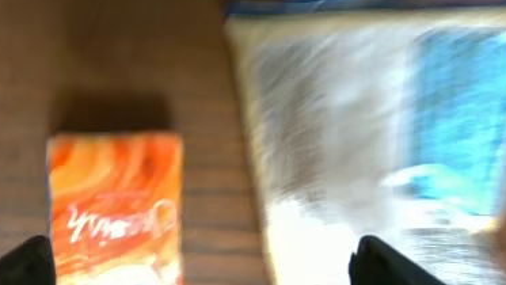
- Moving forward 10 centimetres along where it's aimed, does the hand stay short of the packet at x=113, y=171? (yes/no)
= No.
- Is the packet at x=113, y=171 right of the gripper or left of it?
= left
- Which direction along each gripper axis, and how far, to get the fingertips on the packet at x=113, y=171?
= 3.1 centimetres left; 2.0 centimetres down; 6.4 centimetres forward.
